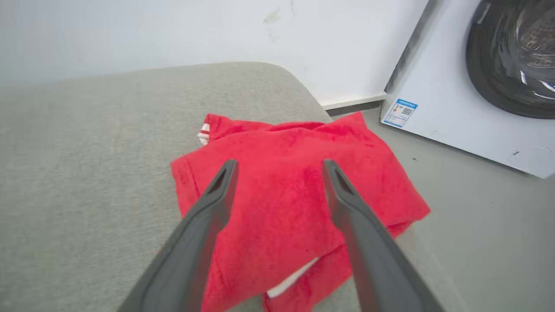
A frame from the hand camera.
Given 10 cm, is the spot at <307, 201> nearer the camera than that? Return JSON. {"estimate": false}
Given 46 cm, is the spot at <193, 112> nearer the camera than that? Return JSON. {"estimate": true}
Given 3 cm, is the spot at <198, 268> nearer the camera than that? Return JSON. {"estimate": false}
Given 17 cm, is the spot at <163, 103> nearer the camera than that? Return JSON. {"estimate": false}
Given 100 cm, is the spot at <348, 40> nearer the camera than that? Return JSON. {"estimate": true}
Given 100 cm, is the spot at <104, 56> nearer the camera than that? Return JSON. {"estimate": true}
